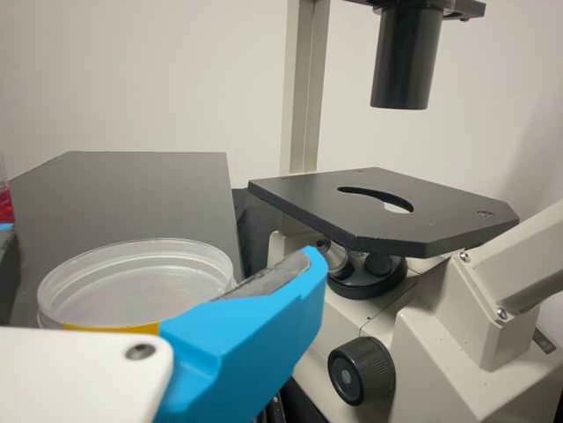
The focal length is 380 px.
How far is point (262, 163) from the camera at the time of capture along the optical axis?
974mm

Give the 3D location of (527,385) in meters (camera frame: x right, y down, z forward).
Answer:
(0.159, 0.113, 0.252)

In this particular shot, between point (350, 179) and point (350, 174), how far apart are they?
23mm

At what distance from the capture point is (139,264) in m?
0.232

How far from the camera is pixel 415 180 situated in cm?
40.9

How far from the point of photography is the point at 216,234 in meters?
0.307

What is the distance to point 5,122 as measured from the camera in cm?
88.7

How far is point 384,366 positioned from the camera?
10.94 inches

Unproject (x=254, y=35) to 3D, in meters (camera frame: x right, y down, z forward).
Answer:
(-0.062, -0.397, 0.876)

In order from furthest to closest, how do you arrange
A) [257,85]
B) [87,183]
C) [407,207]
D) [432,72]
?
[257,85], [87,183], [407,207], [432,72]

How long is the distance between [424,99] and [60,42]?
852mm

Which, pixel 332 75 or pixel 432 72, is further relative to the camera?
pixel 332 75

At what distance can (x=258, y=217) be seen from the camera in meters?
0.721

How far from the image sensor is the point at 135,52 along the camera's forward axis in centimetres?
86.6

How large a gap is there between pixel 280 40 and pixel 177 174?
553mm

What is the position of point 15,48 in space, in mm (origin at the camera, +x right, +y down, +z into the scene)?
(-578, -353, 840)

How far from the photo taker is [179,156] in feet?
1.978

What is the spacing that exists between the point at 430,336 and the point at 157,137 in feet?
2.698

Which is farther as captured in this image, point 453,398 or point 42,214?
point 42,214

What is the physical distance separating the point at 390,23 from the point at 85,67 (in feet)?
2.610

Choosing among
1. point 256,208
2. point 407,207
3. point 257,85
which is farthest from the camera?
point 257,85

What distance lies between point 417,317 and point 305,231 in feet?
0.543

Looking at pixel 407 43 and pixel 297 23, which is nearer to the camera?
pixel 407 43
